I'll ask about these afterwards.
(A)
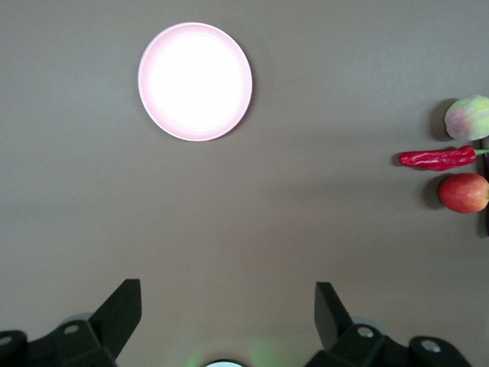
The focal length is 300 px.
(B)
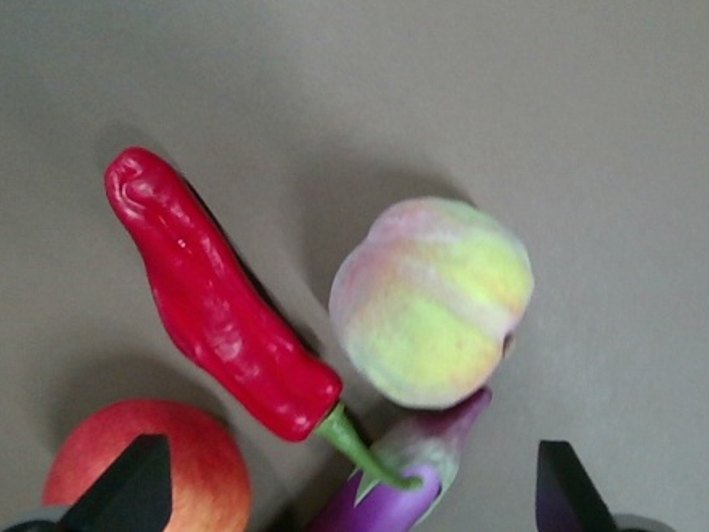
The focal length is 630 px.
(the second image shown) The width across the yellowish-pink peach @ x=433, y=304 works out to 6.5 cm.
